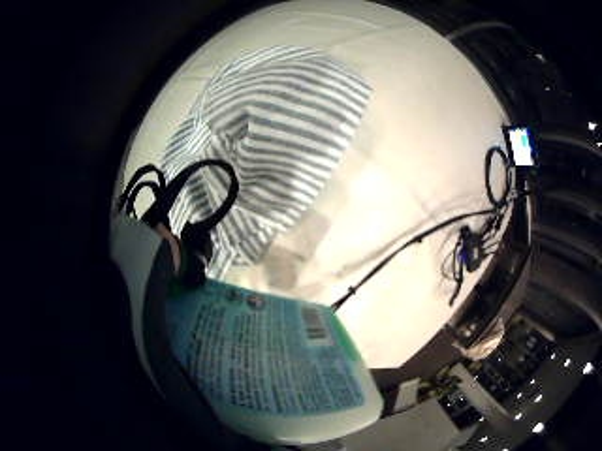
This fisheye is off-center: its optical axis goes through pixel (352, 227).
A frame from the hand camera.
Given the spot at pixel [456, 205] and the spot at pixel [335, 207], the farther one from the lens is the spot at pixel [456, 205].
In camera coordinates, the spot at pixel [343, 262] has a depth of nineteen centimetres.
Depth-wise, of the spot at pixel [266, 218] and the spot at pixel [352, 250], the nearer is the spot at pixel [266, 218].
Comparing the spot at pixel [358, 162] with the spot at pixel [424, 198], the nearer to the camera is the spot at pixel [358, 162].
